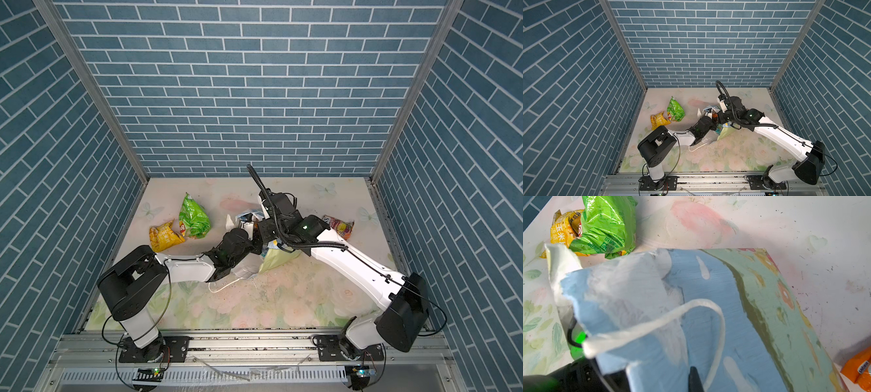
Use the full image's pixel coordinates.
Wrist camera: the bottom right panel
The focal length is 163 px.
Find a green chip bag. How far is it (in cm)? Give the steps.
Position in the image: (604, 213)
Edge pixels: (583, 201), (636, 205)
Size in pixels = sqrt((636 - 583)^2 + (205 - 201)^2) = 53 px
Physical size: about 10.5 cm
Distance = focal length * physical size / size in pixels = 163 * 10.5 / 53 = 32.3 cm
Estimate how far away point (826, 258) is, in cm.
33.4
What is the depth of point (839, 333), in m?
0.289
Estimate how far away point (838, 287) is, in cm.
31.3
